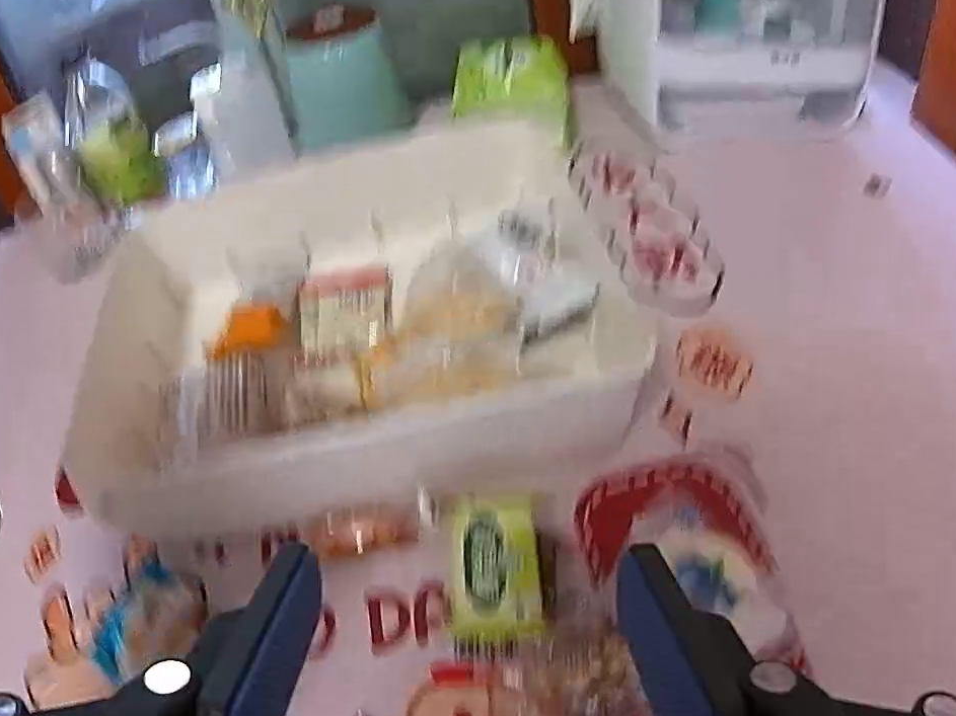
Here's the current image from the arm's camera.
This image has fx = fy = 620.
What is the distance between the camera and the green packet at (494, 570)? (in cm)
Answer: 26.9
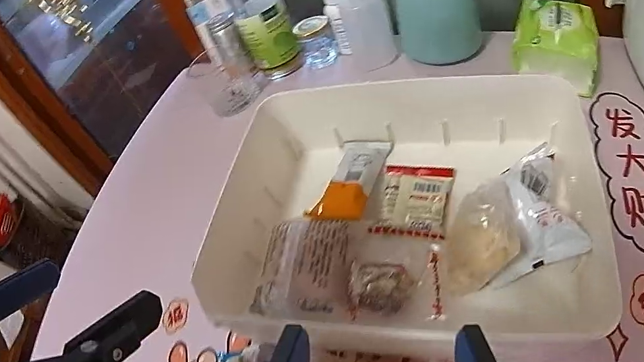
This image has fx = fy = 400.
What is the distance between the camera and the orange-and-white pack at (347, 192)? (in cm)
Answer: 35.7
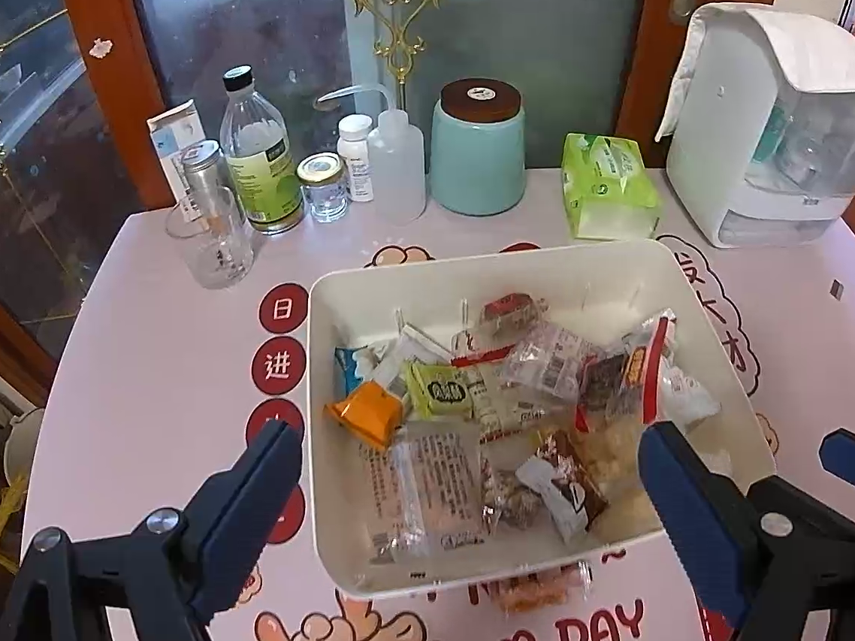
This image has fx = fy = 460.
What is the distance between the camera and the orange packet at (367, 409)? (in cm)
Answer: 31.8
